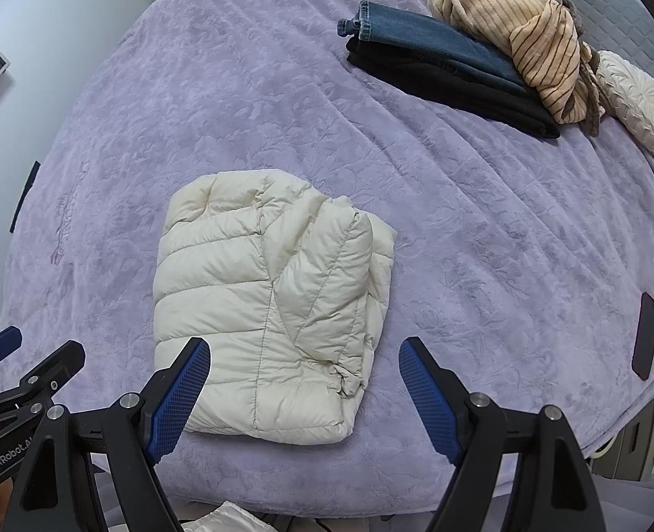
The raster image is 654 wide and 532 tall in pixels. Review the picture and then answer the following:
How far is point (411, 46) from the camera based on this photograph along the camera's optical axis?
0.360m

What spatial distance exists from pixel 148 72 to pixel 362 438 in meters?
0.898

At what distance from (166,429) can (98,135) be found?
0.719m

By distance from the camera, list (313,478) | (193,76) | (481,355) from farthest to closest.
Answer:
(193,76), (481,355), (313,478)

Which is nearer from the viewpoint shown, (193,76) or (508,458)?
(508,458)

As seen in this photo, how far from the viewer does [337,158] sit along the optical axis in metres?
0.355

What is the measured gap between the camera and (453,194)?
321mm

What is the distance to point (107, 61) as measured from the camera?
0.587 metres

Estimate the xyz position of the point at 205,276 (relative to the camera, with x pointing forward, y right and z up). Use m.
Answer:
(0.239, -0.108, -0.009)

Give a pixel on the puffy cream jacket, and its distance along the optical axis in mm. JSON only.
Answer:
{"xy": [272, 317], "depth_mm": 235}

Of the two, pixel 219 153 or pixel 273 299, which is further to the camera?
pixel 219 153

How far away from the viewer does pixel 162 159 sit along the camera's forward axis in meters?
0.398

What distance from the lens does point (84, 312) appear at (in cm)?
32.4

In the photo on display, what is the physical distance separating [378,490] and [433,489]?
6.4cm

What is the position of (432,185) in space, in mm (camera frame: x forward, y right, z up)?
(329, 133, 99)

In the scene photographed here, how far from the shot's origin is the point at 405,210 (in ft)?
1.063

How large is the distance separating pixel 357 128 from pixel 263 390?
1.159 feet

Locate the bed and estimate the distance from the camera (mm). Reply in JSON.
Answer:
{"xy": [474, 238], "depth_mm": 306}

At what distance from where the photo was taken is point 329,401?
0.695 ft
